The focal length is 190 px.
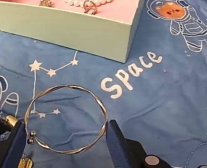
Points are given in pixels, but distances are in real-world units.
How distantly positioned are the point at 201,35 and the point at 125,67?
120 millimetres

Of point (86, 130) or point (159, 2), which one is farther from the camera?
point (159, 2)

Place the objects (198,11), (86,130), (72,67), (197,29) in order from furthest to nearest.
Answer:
(198,11)
(197,29)
(72,67)
(86,130)

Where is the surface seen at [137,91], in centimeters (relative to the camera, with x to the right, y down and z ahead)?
(3.1, 0.7, 17.1)

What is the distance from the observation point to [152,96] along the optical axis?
0.168 meters

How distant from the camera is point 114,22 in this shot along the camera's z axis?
0.496ft

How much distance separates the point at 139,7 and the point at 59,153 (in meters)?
0.164

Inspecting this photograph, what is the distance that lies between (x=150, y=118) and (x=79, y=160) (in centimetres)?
6.7

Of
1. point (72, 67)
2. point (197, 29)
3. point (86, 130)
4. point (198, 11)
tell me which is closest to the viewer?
point (86, 130)

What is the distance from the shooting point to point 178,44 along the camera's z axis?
0.674ft

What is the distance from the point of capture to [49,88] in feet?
0.550

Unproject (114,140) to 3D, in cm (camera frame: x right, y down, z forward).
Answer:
(0.7, 3.3, 10.7)

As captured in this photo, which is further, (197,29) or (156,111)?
(197,29)

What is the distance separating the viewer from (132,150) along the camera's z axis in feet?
0.300

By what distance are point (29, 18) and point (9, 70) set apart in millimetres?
59

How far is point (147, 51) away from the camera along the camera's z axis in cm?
19.9

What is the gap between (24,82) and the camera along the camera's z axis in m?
0.169

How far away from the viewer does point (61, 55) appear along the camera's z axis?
0.189m

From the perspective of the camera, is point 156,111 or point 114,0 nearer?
point 156,111

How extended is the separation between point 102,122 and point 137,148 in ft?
0.204

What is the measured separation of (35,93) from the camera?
0.163 metres

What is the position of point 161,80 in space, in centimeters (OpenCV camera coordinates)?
(5.6, -0.3, 17.9)

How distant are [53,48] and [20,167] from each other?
0.124 m
